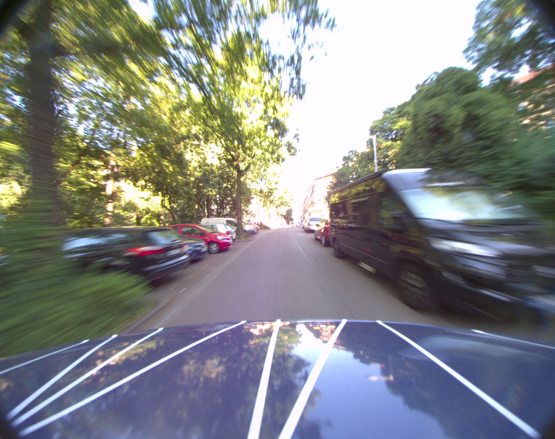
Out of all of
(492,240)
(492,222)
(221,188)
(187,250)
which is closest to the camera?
(492,240)

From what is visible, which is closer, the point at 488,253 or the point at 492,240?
the point at 488,253

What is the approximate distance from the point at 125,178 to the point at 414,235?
20525mm

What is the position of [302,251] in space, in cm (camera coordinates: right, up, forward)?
(120, -152, 917)

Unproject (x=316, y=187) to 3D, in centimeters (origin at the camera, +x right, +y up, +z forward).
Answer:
(1341, 1086, 6715)

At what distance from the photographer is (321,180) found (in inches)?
2561

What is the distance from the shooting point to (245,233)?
51.0 feet

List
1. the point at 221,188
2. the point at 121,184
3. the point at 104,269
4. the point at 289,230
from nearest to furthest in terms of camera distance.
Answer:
the point at 104,269, the point at 121,184, the point at 289,230, the point at 221,188

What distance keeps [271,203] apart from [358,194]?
3493 cm

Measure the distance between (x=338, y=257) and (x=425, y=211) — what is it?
11.7 ft

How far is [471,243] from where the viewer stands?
2569 mm

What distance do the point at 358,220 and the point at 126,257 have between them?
559 centimetres

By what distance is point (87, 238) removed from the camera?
420cm

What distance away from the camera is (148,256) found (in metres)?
4.15

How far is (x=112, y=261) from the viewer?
3946 mm

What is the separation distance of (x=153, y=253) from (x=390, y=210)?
197 inches

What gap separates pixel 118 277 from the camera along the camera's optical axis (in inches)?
156

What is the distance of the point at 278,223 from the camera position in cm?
4080

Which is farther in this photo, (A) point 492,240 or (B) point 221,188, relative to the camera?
(B) point 221,188

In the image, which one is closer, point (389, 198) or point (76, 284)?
point (76, 284)

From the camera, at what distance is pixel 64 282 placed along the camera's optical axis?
2.63 metres

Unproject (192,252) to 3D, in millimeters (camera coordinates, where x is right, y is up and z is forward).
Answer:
(-3024, -1176, 7021)

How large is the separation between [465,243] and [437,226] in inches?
31.8
